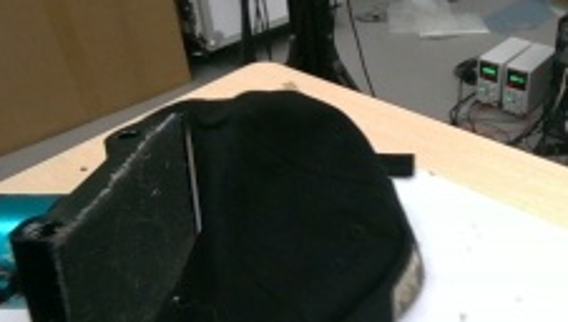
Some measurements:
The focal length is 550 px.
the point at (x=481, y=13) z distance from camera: 2334 mm
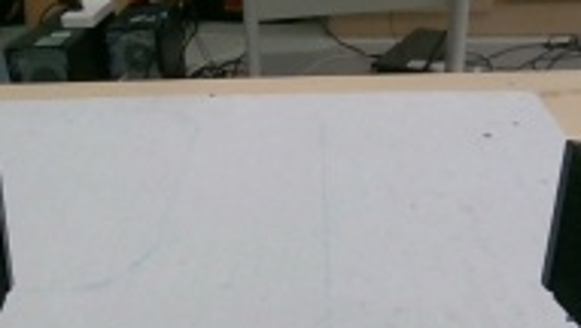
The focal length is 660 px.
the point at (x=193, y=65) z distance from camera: 2409 mm
